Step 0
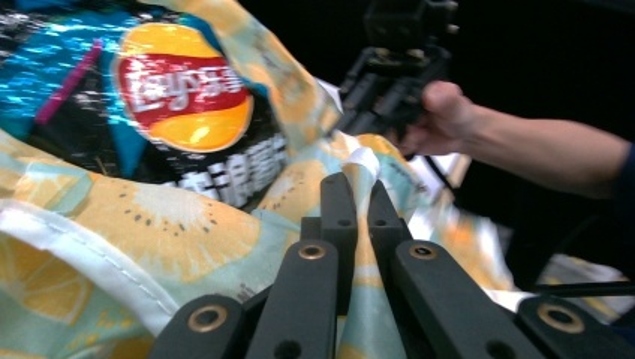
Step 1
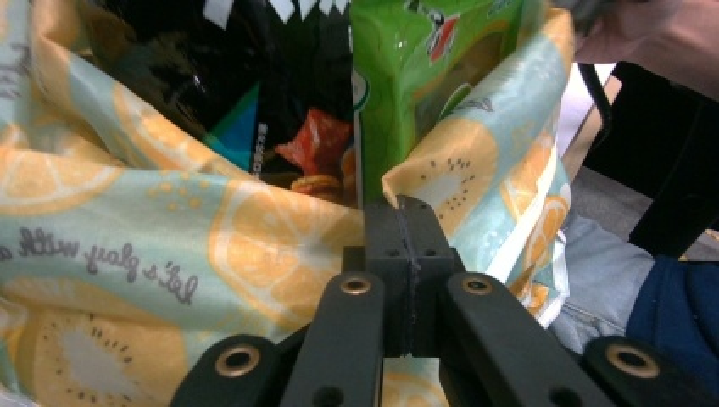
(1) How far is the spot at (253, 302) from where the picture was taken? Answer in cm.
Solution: Depth: 9 centimetres.
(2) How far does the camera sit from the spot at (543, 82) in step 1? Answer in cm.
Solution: That's 14 centimetres.
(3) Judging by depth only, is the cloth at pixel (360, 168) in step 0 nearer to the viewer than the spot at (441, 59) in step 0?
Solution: yes
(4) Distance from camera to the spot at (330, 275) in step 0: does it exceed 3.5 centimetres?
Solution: yes
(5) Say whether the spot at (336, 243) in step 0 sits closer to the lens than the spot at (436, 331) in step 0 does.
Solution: no
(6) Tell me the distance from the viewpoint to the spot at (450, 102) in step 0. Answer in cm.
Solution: It's 25 centimetres away.
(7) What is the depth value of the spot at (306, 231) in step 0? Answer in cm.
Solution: 9 centimetres, roughly.
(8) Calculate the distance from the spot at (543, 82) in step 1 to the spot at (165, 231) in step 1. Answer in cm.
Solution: About 14 centimetres apart.
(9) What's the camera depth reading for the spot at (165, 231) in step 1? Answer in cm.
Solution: I'd say 9 centimetres.
